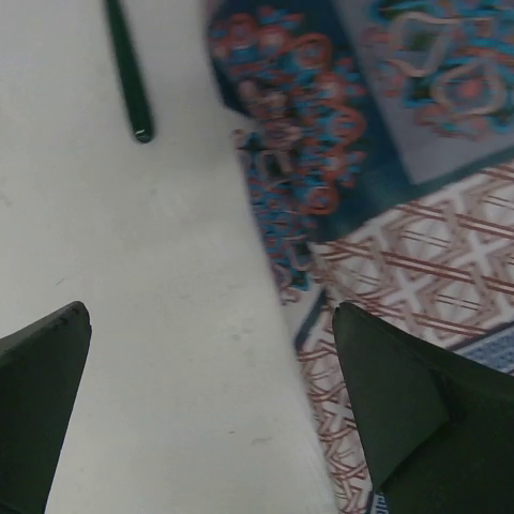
To reach the cloth @ [398, 160], the dark green handle @ [126, 63] would have to move horizontally in the image, toward the right.
the on-screen vertical direction for getting the cloth @ [398, 160] to the dark green handle @ [126, 63] is up
